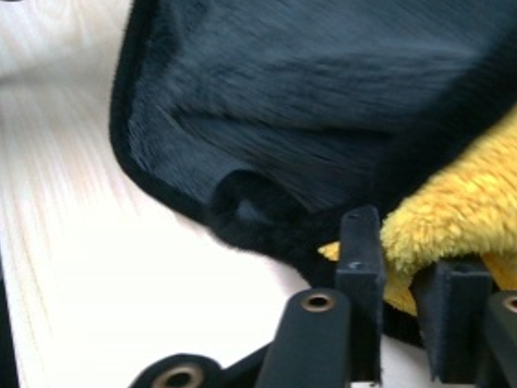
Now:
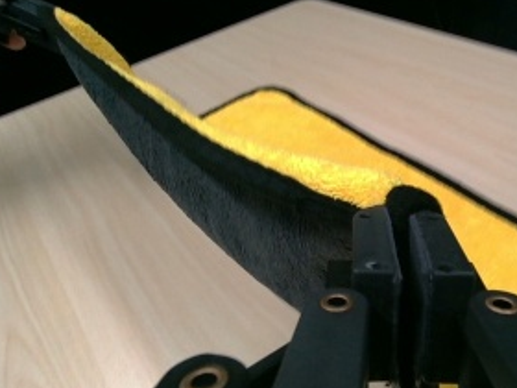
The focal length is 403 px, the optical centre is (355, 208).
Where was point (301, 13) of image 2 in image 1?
out of view
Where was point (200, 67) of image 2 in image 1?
out of view
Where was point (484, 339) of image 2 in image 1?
on the gripper
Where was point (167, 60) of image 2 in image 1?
out of view
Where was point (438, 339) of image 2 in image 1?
on the gripper
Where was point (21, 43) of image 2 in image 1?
out of view
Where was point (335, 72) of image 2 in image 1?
out of view
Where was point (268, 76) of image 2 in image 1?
out of view
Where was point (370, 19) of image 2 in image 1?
out of view
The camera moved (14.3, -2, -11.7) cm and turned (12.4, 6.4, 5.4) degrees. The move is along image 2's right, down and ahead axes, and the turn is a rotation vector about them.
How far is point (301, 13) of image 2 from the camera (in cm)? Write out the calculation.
Same point in image 1: out of view, so can't triangulate
Estimated depth ≈ 63.2 cm
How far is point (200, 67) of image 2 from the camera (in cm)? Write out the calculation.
Same point in image 1: out of view, so can't triangulate
Estimated depth ≈ 53.1 cm
